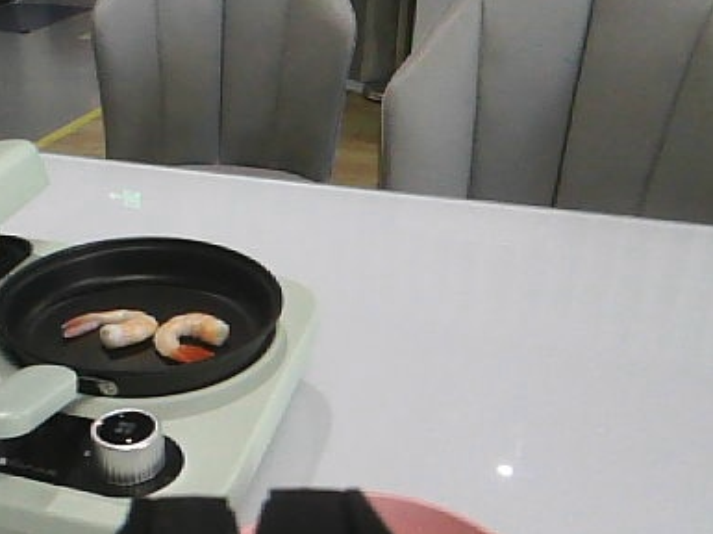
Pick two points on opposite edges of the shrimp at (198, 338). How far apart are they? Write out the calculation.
Actual size ≈ 4.0 cm
Endpoints: (154, 338), (226, 338)
Apparent size = 226 - 154 = 72 px
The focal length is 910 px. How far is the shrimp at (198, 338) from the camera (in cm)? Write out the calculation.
Distance from the camera = focal length * actual size / apparent size = 910 * 4.0 / 72 = 50.6 cm
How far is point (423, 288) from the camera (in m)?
0.711
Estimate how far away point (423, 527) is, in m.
0.376
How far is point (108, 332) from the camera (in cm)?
50.6
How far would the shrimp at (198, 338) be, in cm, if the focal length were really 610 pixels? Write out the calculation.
Distance from the camera = focal length * actual size / apparent size = 610 * 4.0 / 72 = 33.9 cm
